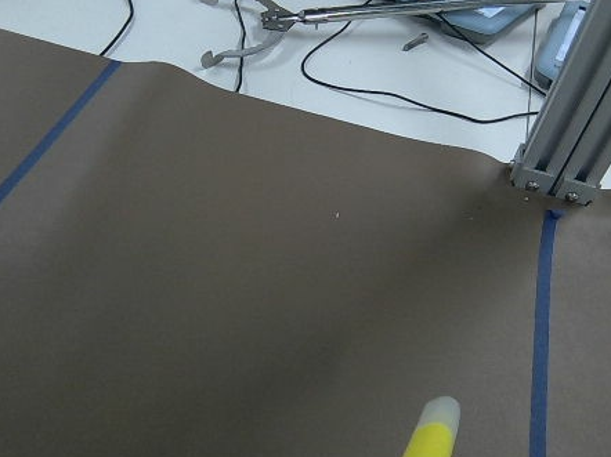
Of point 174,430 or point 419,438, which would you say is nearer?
point 419,438

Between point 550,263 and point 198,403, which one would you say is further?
point 550,263

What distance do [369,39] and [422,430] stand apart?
0.669m

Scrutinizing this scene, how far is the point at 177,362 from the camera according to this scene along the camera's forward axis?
0.391m

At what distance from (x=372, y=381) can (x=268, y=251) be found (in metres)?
0.117

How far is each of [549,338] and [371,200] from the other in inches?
6.45

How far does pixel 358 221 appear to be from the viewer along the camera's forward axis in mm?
480

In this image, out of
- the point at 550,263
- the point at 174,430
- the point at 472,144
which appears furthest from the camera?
the point at 472,144

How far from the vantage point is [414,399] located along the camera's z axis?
15.43 inches

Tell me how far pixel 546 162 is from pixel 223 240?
0.256 m

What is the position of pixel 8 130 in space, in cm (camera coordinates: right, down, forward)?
(-22.9, -7.6, 50.0)

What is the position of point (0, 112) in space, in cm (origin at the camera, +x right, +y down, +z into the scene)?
(-24.1, -9.2, 51.1)

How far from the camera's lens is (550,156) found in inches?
19.09

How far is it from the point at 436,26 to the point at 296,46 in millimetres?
210

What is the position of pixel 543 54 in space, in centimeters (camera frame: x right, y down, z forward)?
(31.2, -22.8, 81.6)

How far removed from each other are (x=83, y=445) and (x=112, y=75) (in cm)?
32.7

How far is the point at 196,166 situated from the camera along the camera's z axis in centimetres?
49.8

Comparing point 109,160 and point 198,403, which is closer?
point 198,403

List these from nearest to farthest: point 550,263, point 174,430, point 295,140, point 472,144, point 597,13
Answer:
point 174,430 < point 597,13 < point 550,263 < point 295,140 < point 472,144

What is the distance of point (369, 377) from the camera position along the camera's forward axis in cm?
39.9

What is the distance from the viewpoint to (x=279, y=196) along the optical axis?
48.7cm

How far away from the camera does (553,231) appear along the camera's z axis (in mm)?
496

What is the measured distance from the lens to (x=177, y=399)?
1.234 ft
